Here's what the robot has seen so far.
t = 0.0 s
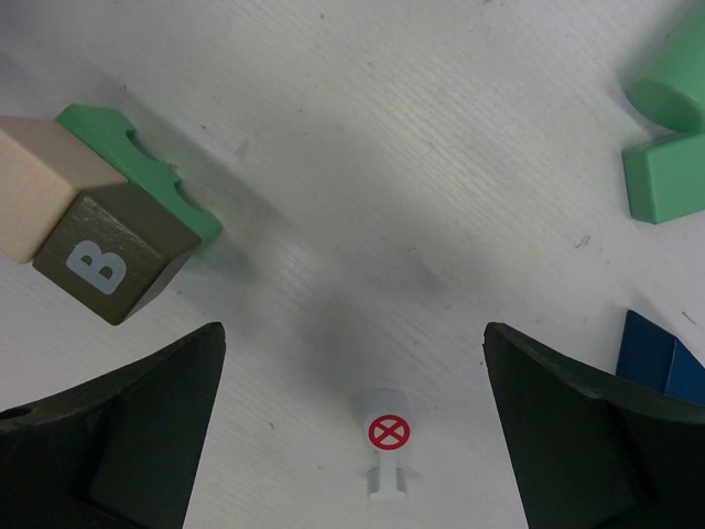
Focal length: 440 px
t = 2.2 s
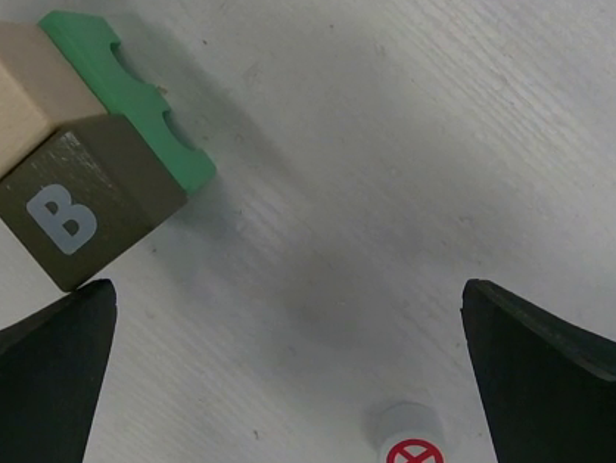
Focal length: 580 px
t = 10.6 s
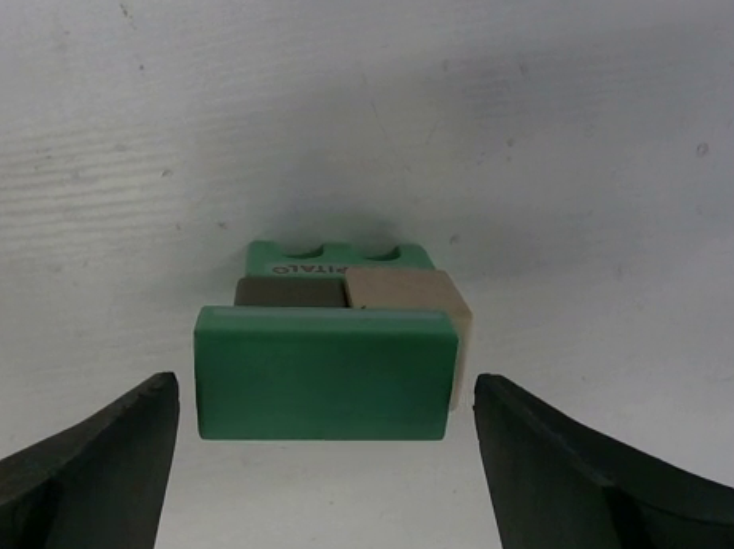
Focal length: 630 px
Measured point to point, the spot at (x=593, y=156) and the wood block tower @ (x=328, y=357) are 11.9 centimetres apart.
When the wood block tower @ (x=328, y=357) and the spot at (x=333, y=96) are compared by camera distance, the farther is the spot at (x=333, y=96).
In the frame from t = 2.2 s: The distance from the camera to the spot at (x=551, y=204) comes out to 17.4 centimetres.
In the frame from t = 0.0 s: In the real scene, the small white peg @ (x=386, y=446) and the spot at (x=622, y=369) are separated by 10.9 centimetres, point to point.
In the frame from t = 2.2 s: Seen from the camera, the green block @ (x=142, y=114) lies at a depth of 15.6 centimetres.
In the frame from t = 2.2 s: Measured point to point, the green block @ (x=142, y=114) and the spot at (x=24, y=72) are 3.6 centimetres apart.
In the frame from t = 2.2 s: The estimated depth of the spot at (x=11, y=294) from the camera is 20.2 centimetres.
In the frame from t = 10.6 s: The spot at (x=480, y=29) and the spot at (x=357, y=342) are 10.4 centimetres apart.
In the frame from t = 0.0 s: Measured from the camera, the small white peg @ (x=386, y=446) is 18.8 centimetres away.
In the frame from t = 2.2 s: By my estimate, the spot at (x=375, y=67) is 16.8 centimetres from the camera.
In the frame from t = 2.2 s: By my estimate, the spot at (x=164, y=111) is 17.2 centimetres from the camera.
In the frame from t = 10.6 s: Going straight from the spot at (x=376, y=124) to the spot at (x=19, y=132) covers 10.6 centimetres.
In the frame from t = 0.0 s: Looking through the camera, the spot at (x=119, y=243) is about 12.1 centimetres away.
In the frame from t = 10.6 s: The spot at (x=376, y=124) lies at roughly 19.3 centimetres from the camera.
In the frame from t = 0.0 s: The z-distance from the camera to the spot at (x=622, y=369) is 18.8 centimetres.
